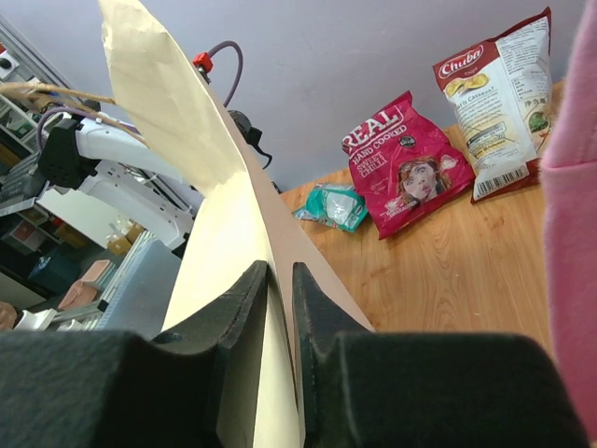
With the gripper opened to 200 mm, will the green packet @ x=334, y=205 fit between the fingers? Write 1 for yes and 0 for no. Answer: 1
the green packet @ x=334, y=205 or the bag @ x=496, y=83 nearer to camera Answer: bag
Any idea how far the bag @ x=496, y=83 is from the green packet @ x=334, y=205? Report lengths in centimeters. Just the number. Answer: 32.3
